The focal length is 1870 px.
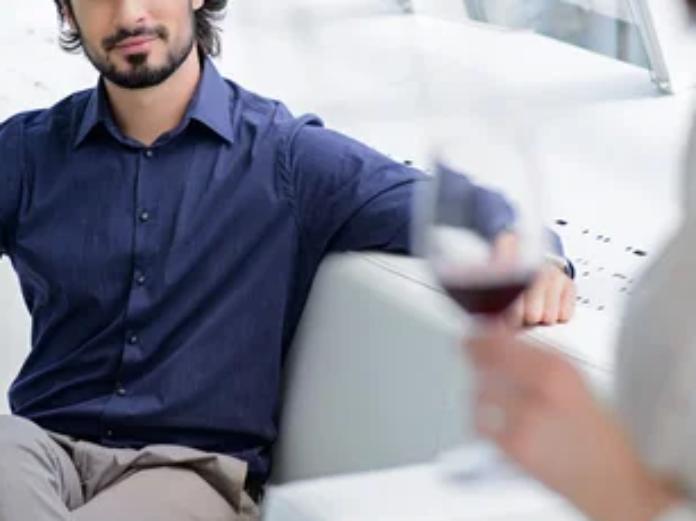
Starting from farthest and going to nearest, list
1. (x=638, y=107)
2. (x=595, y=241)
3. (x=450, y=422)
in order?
(x=638, y=107) → (x=595, y=241) → (x=450, y=422)

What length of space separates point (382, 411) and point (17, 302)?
3.13 feet

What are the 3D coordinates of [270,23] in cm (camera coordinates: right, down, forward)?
(-37, -112, 885)

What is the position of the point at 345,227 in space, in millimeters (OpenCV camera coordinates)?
(-3, -49, 2809)

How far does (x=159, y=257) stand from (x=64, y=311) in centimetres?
18

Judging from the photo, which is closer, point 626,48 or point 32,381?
point 32,381

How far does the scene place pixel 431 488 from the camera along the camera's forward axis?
216cm

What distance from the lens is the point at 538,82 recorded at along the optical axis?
7.54 meters

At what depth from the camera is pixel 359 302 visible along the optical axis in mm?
2690

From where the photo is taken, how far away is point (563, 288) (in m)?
2.48

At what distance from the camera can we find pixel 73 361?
2.87m

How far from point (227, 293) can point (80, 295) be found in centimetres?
24

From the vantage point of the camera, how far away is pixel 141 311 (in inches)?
111

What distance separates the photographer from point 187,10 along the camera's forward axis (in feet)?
9.84

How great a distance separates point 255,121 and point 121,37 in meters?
0.25

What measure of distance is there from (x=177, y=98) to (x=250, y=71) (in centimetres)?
438

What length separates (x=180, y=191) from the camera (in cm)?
288

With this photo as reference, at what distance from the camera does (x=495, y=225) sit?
1281 mm

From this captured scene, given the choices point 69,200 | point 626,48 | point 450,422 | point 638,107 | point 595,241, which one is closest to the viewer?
point 450,422

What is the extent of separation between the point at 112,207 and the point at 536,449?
1.84m

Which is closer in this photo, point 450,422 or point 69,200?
point 450,422

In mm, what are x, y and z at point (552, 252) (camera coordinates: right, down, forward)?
(288, -11, 2654)

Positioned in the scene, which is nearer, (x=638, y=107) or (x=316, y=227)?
(x=316, y=227)
